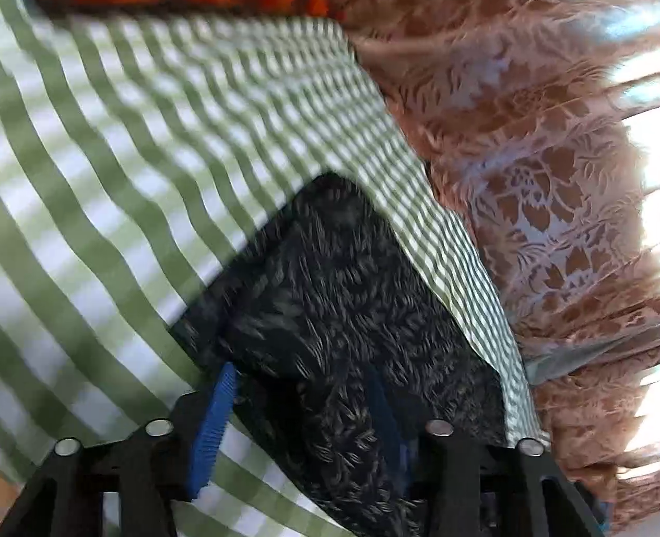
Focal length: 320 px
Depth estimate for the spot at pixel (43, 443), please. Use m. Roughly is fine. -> 0.07m
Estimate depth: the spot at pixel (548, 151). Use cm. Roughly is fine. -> 42cm
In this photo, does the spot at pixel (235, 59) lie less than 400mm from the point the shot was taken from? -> yep
